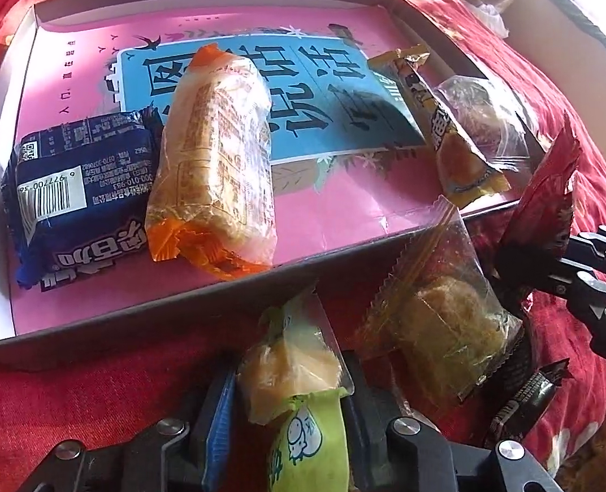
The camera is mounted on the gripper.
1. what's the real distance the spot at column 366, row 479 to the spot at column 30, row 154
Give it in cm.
14.9
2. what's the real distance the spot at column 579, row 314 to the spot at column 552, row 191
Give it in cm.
5.8
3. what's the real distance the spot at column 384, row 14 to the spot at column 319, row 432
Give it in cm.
32.0
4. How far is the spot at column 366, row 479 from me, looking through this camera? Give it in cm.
6.3
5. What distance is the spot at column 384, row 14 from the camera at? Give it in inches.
10.2
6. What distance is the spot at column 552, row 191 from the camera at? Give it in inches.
4.5
